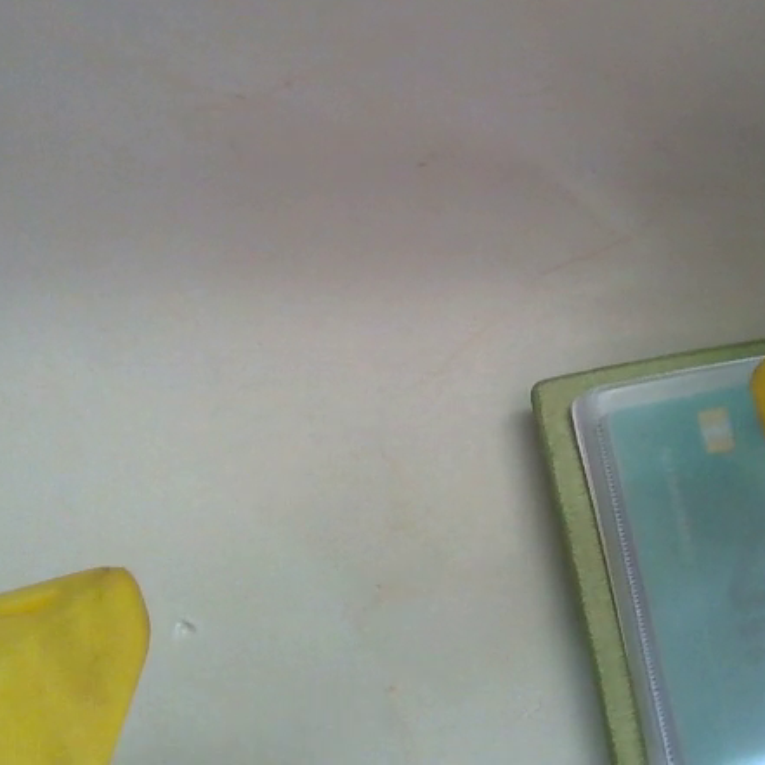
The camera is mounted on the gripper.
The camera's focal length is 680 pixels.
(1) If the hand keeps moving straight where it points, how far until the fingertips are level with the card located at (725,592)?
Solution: The card located at (725,592) is 5.2 cm ahead.
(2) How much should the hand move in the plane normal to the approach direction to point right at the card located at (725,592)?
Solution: It's 5.8 cm right and 5.0 cm down in the gripper's frame.
